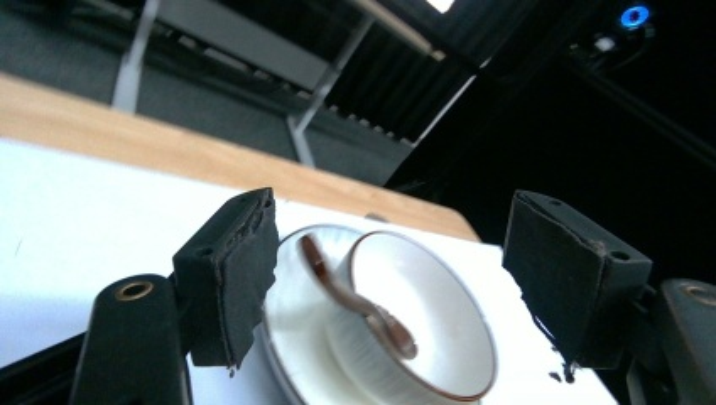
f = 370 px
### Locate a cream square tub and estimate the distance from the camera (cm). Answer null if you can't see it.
null

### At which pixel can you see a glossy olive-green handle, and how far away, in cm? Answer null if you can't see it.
null

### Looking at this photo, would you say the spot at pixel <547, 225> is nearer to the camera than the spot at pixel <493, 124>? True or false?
true

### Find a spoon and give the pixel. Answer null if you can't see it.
<350, 296>

